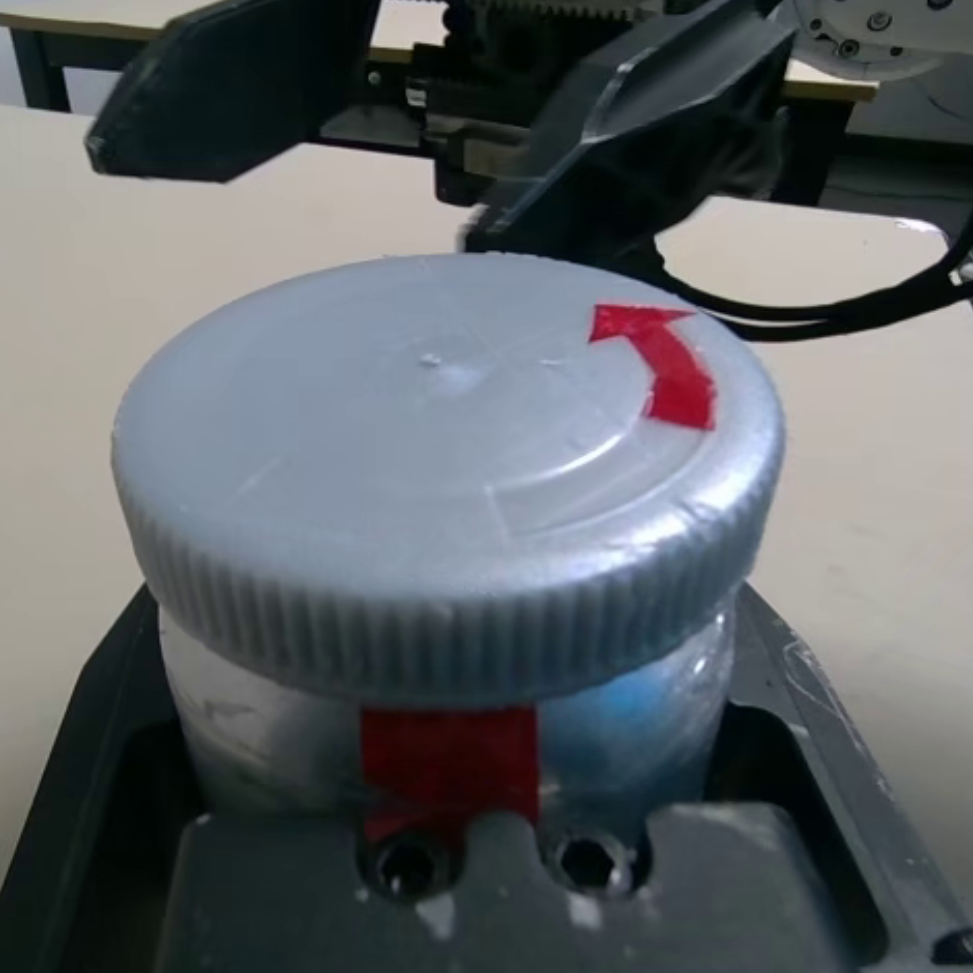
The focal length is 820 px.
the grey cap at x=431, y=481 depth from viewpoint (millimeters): 64
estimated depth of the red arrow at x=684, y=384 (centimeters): 7.2
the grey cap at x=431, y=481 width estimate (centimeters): 5.4
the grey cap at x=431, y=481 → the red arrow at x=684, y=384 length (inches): 1.0
